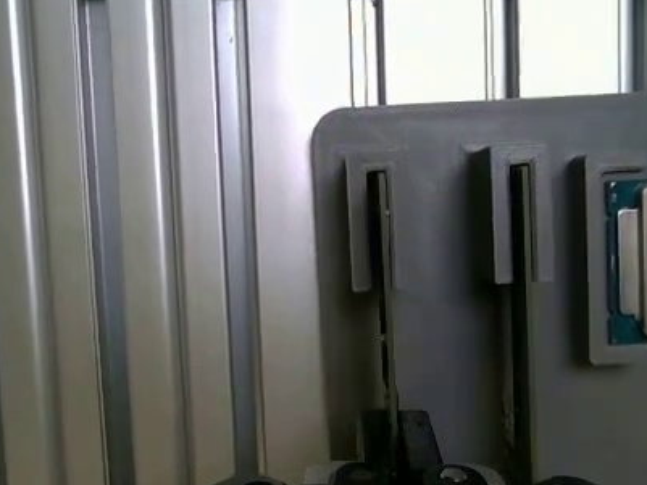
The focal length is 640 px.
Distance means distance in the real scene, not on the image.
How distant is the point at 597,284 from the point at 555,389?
0.04 metres

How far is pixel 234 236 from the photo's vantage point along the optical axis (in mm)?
190

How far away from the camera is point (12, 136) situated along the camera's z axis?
0.622ft

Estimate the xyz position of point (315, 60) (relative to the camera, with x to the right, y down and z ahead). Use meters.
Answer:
(-0.002, -0.053, 0.187)

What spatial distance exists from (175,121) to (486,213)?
0.09 meters

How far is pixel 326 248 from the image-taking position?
0.610 ft

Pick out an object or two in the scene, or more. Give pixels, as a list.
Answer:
- ram (386, 319)

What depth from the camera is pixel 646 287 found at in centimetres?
16.7

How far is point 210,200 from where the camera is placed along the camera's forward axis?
0.622 ft

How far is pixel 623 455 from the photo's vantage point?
18.3cm

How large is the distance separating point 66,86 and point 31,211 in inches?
1.52

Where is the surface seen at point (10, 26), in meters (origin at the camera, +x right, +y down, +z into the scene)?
(-0.091, -0.063, 0.188)

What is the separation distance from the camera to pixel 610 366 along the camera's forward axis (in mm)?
182

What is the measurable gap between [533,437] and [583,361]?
1.44 inches

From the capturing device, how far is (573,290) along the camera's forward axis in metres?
0.18
